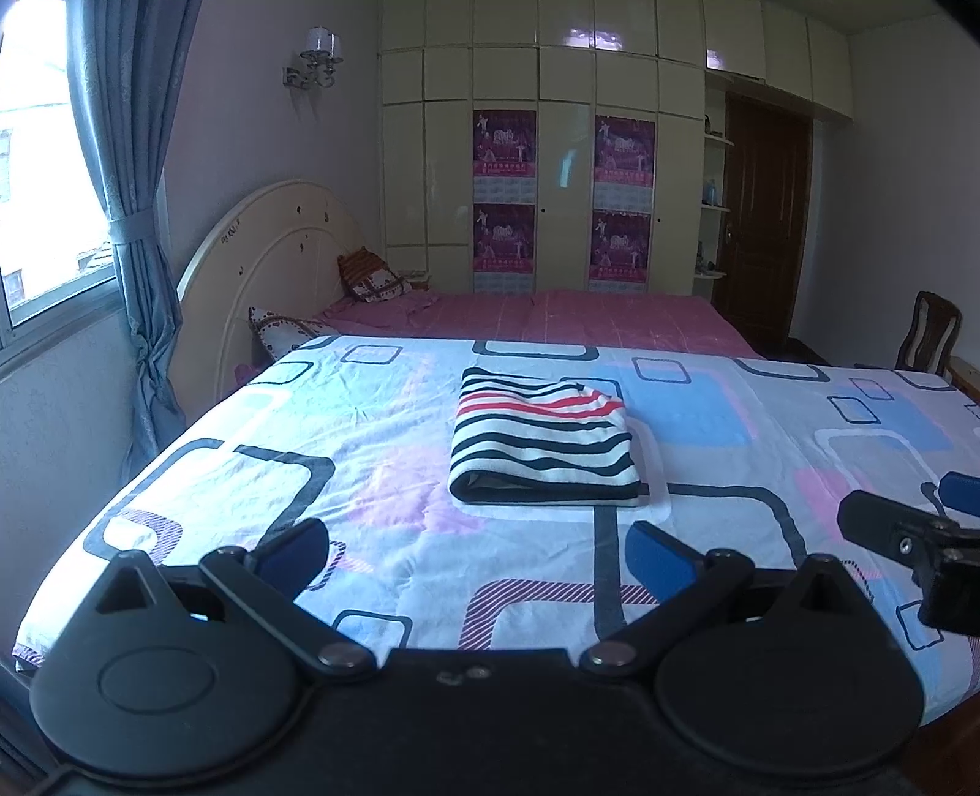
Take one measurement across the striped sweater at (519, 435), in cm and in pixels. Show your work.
True span ≈ 21.7 cm
Edges: (454, 435), (631, 437)
Span in the image = √((631 − 454)² + (437 − 435)²) = 177 px
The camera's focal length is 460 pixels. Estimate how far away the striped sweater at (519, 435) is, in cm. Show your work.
Distance = focal length × true span / span in the image = 460 × 21.7 / 177 = 56.4 cm
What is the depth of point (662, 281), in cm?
277.4
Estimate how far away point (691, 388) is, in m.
0.772
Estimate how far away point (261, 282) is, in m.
1.412
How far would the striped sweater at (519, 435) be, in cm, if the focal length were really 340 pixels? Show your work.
Distance = focal length × true span / span in the image = 340 × 21.7 / 177 = 41.7 cm
